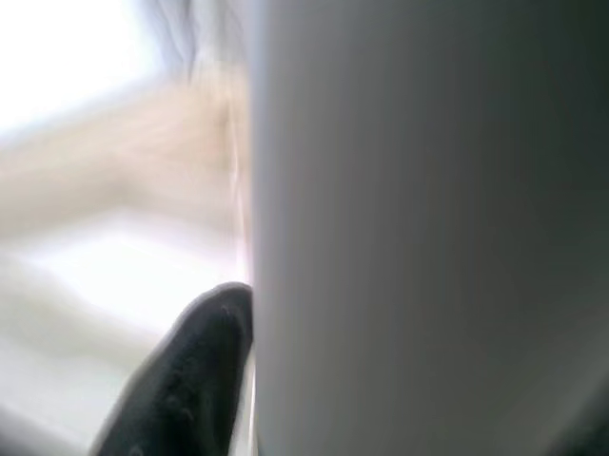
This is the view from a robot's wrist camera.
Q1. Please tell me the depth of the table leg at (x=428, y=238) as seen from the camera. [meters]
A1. Depth: 0.078 meters.

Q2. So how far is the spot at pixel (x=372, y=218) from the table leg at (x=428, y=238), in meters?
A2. Roughly 0.013 meters.

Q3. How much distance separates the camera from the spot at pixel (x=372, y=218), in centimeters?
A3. Looks like 8.4 centimeters.

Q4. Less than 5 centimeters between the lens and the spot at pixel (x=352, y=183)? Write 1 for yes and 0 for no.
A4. 0

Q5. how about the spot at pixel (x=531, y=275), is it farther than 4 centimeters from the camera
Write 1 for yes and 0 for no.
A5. 1

